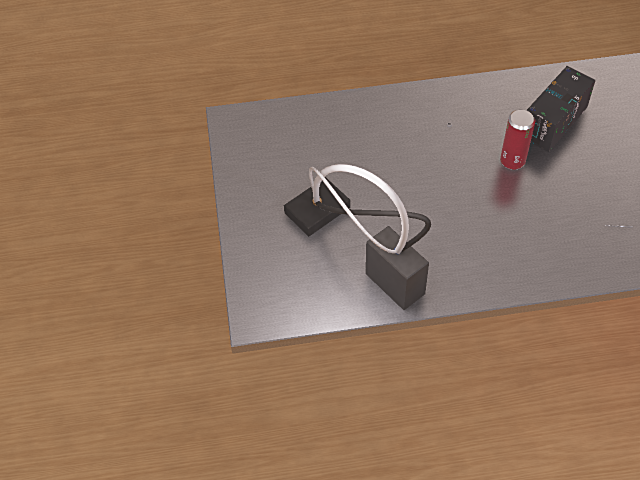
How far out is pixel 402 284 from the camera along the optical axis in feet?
5.73

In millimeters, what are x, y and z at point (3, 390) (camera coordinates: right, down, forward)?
(-820, 390, 2479)

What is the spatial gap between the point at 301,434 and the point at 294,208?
2.379 feet

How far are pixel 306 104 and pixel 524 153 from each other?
49.1cm

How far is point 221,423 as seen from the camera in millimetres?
2412

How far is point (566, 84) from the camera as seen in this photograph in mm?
2013

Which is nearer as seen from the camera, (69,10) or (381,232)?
(381,232)

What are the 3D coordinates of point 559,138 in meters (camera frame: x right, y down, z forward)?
(0.509, -0.216, 2.033)

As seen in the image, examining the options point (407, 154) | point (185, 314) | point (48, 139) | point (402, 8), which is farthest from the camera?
point (402, 8)

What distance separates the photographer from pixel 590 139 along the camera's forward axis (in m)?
2.04

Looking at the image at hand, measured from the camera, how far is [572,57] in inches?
122.25

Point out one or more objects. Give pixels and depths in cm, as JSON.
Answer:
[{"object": "box", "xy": [560, 106], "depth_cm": 197.8}]

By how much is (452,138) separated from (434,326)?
0.68 meters

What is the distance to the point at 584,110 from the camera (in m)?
2.08

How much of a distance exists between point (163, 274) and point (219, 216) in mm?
772

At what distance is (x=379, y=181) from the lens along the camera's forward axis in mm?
1584

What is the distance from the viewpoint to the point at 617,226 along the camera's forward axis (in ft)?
6.26

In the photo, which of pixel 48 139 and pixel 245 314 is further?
pixel 48 139
